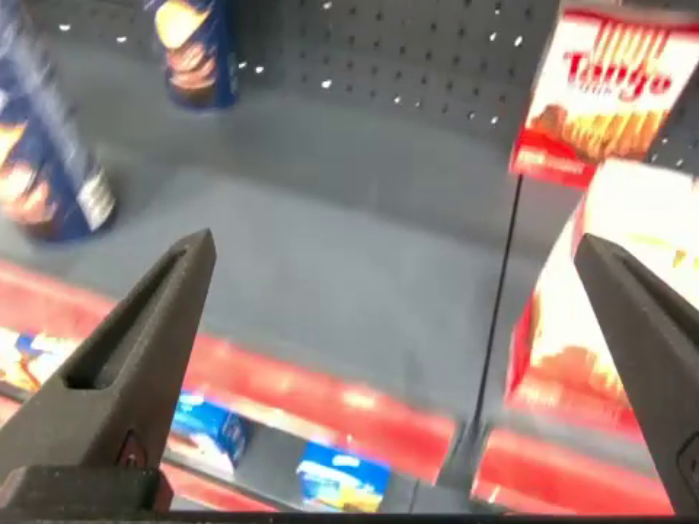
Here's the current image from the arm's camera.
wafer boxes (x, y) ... column 615, row 88
